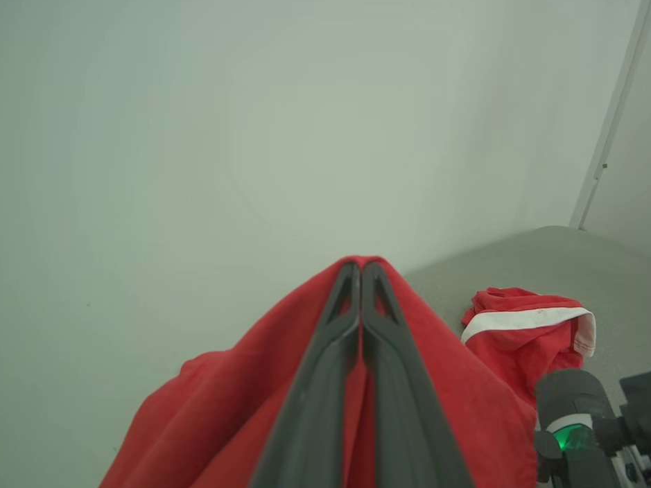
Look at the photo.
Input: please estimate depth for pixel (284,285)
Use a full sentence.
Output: Pixel (284,285) has a depth from the camera of 61.5cm.
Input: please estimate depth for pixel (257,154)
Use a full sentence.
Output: Pixel (257,154) has a depth from the camera of 49.8cm.
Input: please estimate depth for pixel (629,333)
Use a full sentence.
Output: Pixel (629,333) has a depth from the camera of 54.8cm.
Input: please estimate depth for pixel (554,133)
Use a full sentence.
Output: Pixel (554,133) has a depth from the camera of 106.1cm.
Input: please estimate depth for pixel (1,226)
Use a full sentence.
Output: Pixel (1,226) has a depth from the camera of 35.9cm.
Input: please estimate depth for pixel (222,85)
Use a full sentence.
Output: Pixel (222,85) has a depth from the camera of 43.8cm.
